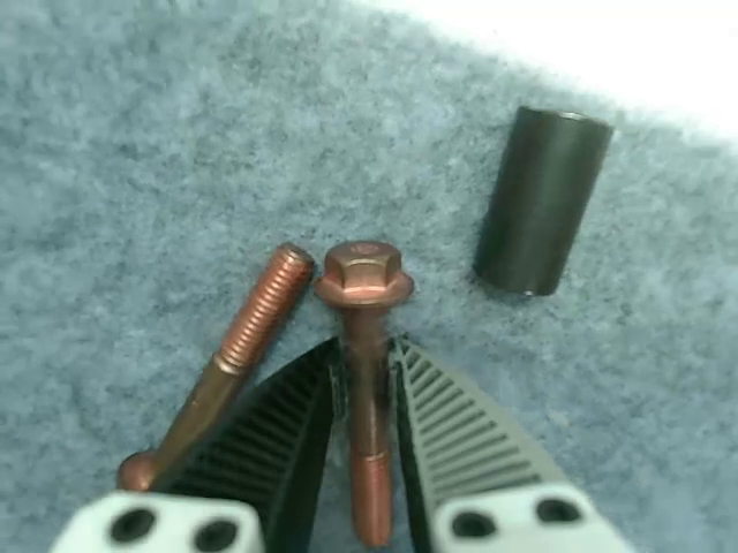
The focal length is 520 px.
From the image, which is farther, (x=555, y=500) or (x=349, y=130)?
(x=349, y=130)

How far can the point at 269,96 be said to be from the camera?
0.344 feet

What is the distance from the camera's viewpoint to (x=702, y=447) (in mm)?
133

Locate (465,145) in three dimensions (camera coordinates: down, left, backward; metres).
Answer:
(-0.027, -0.020, -0.108)

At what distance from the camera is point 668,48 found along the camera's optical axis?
10.3 cm

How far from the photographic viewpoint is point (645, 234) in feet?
0.377

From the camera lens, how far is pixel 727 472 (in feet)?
0.443

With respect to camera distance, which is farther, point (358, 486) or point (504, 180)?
point (358, 486)

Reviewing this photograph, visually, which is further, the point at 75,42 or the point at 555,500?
the point at 75,42

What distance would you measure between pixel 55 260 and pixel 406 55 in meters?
0.087

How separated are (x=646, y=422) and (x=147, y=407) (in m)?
0.123

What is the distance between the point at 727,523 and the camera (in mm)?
140

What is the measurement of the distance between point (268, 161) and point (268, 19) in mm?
27

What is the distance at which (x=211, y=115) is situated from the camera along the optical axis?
0.106 metres

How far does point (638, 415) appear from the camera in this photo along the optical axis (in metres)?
0.129

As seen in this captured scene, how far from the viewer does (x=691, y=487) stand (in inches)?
5.37

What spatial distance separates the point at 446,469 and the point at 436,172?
0.059 meters

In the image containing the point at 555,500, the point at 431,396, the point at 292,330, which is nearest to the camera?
the point at 555,500

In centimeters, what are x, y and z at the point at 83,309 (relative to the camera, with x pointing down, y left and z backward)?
(0.7, 6.4, -11.8)

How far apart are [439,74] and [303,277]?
5.0cm

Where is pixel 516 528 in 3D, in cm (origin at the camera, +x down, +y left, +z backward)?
(3.3, -2.0, -6.9)

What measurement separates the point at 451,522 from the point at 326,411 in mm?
46

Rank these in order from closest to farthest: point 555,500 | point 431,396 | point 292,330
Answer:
point 555,500, point 431,396, point 292,330
